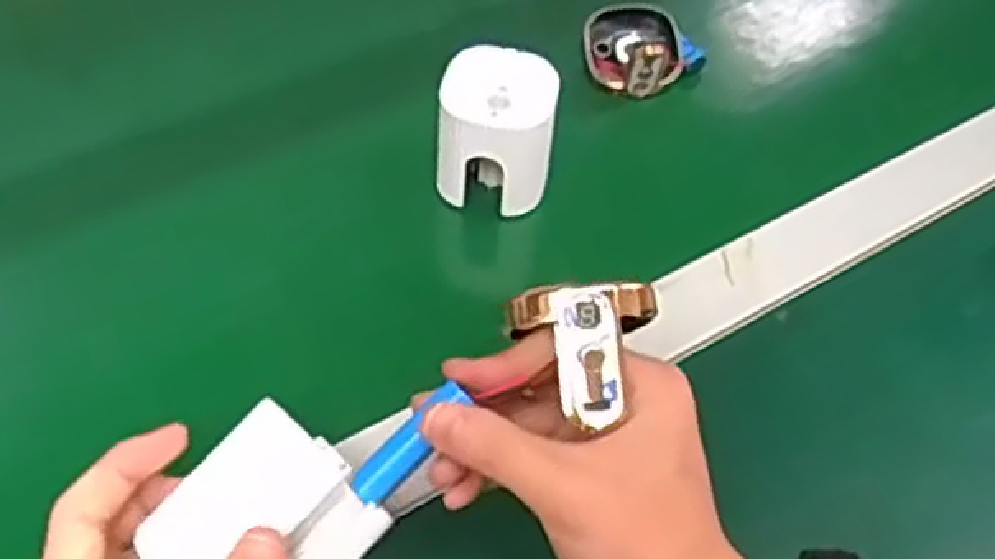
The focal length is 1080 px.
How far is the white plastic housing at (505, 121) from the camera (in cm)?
53.5
